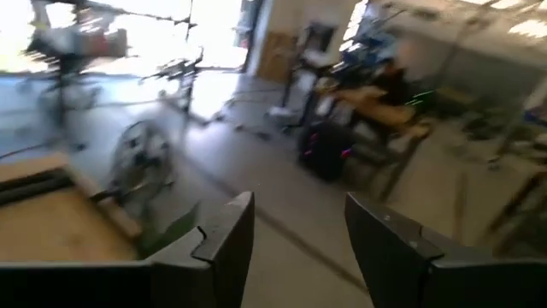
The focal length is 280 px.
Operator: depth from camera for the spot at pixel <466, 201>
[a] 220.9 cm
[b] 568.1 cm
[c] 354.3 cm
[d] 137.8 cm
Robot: [c] 354.3 cm
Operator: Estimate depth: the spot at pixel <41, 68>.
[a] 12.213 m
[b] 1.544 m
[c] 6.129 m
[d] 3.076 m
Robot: [d] 3.076 m
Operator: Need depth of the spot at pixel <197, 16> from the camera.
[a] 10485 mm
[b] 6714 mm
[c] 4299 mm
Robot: [c] 4299 mm
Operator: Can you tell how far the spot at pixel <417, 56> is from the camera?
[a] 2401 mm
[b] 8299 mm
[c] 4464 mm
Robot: [c] 4464 mm
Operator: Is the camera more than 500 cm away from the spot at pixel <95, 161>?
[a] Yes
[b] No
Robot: [b] No
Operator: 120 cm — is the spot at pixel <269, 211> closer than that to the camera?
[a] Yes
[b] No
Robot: [b] No
